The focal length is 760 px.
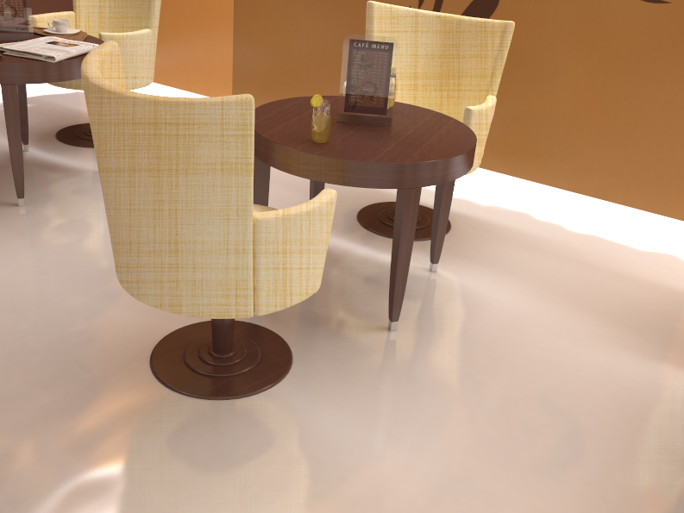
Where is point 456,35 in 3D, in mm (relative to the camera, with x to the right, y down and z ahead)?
(565, -1088, 3721)

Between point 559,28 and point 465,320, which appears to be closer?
point 465,320

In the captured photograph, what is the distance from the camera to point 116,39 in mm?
4146

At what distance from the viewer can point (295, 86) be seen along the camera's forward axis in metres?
4.90

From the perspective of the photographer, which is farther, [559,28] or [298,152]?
[559,28]

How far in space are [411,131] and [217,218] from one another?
3.69 feet

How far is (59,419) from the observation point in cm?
230

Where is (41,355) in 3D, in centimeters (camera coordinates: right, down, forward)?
(-99, 33, 258)

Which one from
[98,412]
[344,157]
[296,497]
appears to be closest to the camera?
[296,497]

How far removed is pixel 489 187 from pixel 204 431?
2.62 meters

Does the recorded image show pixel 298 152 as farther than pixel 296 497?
Yes

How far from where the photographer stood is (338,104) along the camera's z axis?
3.17 m

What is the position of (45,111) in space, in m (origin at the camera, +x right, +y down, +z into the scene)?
(-1.93, -0.94, 5.03)

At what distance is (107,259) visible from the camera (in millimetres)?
3231

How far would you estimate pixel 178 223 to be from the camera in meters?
2.04

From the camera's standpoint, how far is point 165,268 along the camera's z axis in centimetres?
213

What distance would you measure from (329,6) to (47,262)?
7.73ft

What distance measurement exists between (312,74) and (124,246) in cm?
287

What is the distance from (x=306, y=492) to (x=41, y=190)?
8.01 ft

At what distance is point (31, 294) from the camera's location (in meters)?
2.93

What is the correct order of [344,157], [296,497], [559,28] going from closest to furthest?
[296,497] → [344,157] → [559,28]

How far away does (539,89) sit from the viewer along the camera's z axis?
13.3 feet

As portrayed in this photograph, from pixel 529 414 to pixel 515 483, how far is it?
0.34 metres
